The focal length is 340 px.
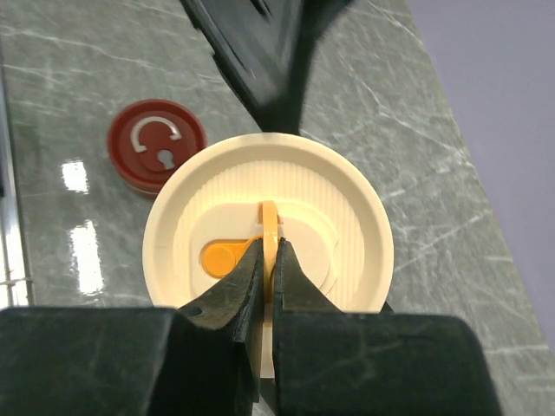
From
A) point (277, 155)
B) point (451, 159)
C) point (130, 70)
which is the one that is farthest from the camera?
point (451, 159)

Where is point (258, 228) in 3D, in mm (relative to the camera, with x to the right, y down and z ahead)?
(-11, 10, 157)

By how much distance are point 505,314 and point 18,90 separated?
795 millimetres

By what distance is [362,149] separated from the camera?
1.857ft

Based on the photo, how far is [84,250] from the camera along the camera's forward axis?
1.365ft

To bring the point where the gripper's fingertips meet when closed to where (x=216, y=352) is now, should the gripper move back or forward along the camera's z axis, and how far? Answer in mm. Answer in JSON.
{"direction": "back", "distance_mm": 100}

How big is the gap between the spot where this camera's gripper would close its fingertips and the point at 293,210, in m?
0.021

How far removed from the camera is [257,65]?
13.1 centimetres

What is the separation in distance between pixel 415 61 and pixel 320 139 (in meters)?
0.282

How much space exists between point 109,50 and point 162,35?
0.267 ft

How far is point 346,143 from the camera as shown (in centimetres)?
56.1

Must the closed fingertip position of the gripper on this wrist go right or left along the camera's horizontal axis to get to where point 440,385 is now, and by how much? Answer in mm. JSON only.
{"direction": "right", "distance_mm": 19}

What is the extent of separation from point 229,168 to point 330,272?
2.67 inches

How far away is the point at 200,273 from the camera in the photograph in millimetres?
164

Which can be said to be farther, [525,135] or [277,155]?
[525,135]

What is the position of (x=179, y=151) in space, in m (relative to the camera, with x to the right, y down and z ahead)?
(-0.128, -0.067, 0.415)

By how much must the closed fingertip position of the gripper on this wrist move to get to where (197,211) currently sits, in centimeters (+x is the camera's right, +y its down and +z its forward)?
(-3.7, -1.6, 1.7)

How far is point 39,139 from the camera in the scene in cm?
43.6

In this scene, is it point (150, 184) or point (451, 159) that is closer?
point (150, 184)

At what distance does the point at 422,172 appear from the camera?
0.587 m

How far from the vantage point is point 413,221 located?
1.824 feet

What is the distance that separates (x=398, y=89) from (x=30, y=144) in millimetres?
582

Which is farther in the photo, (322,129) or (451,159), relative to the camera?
(451,159)

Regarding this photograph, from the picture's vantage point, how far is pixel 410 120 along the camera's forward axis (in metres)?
0.611

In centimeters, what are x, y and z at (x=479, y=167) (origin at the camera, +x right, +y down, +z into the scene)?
(35.9, -7.0, 62.0)

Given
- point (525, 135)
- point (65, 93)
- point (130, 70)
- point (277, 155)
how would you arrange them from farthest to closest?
1. point (525, 135)
2. point (130, 70)
3. point (65, 93)
4. point (277, 155)

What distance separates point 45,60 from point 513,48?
0.693 meters
